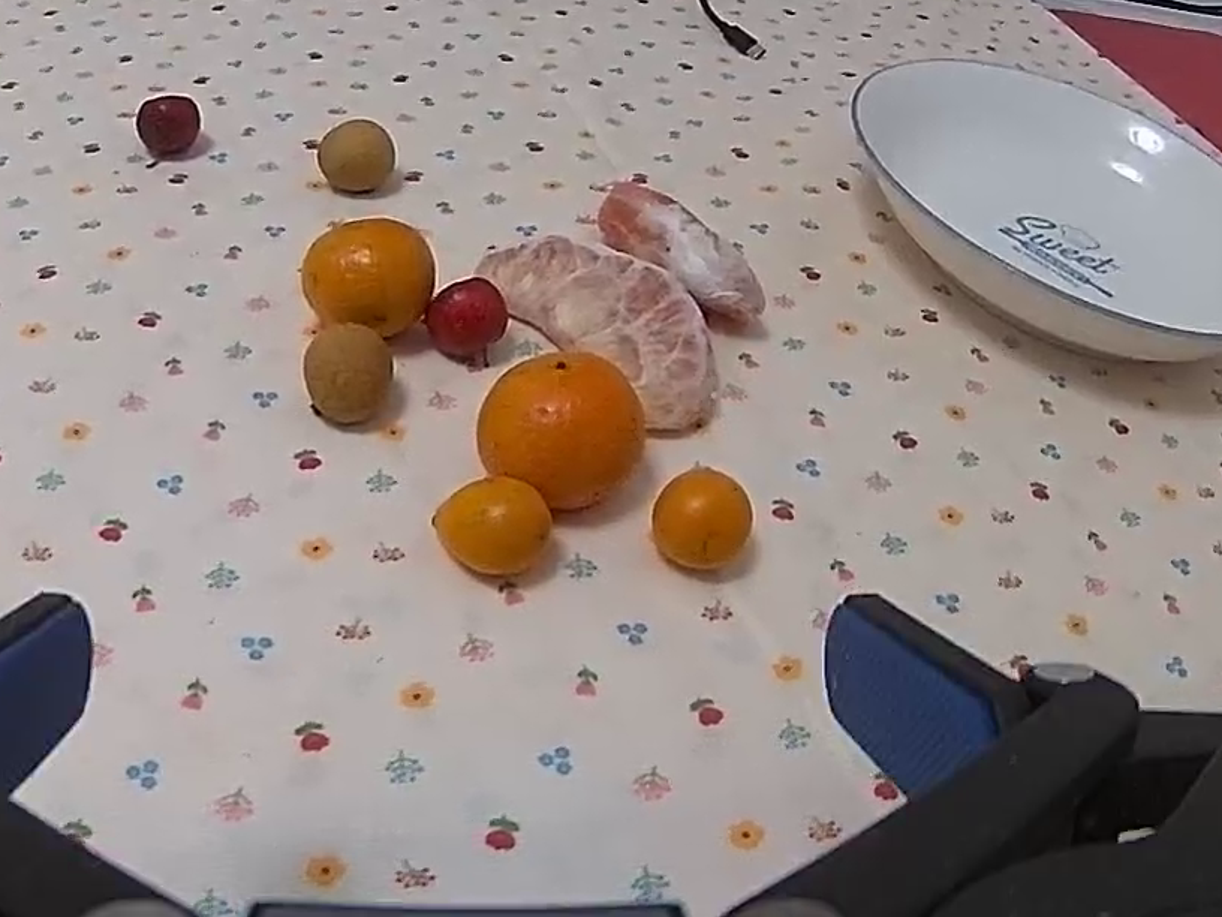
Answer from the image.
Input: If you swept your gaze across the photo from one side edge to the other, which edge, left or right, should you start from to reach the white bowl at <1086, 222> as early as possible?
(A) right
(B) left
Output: (A)
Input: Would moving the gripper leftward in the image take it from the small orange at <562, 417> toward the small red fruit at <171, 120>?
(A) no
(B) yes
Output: (B)
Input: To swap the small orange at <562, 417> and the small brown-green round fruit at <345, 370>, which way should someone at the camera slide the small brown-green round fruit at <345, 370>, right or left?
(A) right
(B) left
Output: (A)
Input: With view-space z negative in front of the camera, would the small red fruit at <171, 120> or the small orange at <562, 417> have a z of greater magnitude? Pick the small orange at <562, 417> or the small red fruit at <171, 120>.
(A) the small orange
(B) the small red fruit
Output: (B)
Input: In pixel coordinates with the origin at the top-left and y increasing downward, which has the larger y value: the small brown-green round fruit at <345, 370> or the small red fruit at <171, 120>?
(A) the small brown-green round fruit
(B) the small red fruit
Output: (A)
